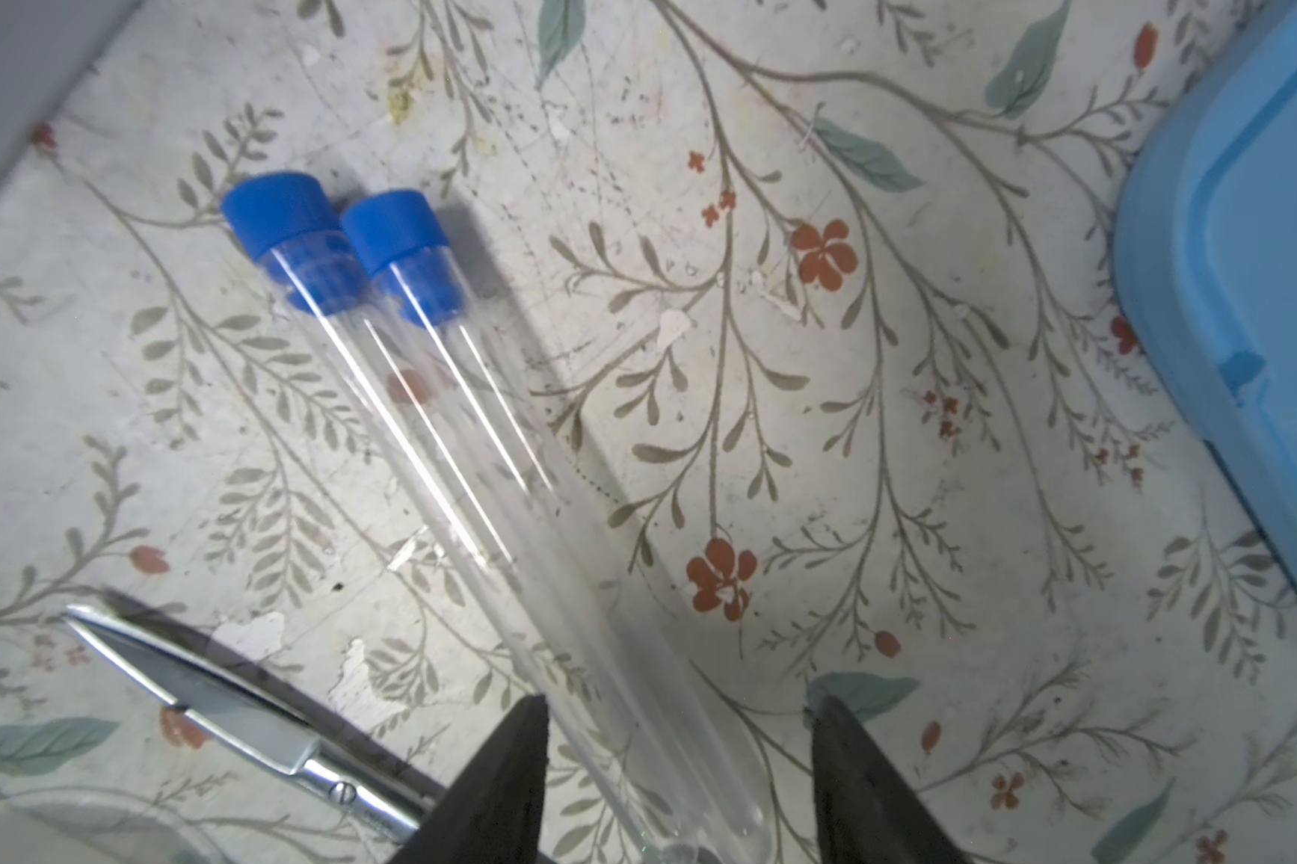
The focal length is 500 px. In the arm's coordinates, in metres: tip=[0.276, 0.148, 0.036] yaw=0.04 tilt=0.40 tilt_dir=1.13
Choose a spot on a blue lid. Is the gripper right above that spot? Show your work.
Blue lid: pixel (276, 207)
Going straight down, the gripper lands at: (654, 647)
Error right in the image ~ -0.066 m
Error up in the image ~ 0.088 m
Image right, in the arm's axes = (cos(yaw), sin(yaw)) = (cos(0.04), sin(0.04)) = (0.999, 0.040)
Image up, in the arm's axes = (-sin(yaw), cos(yaw)) = (-0.040, 0.999)
Move = error right * image right + error up * image up = -0.066 * (0.999, 0.040) + 0.088 * (-0.040, 0.999) = (-0.069, 0.085) m
New position = tip + move = (0.276, 0.148) + (-0.069, 0.085) = (0.207, 0.233) m
Length of the move = sqrt((-0.069)**2 + 0.085**2) = 0.109 m
Lined up (within 0.02 m)? 0.109 >= 0.02, so no
